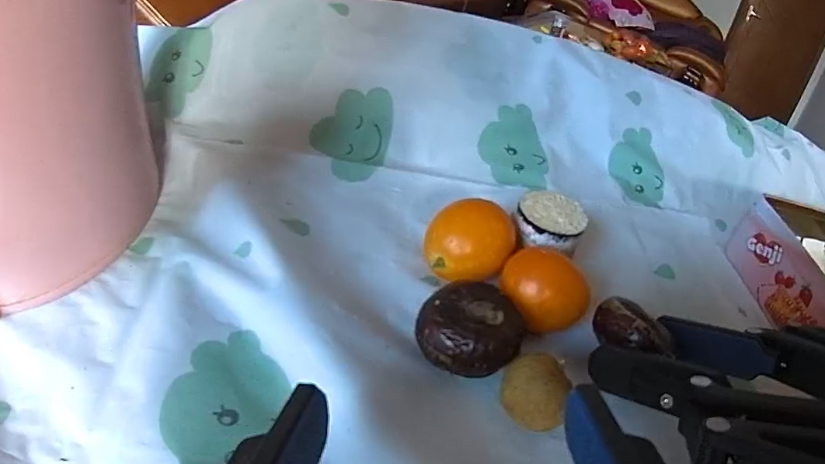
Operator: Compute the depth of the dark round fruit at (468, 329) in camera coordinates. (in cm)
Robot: 16.0 centimetres
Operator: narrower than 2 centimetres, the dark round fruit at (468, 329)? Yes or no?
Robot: No
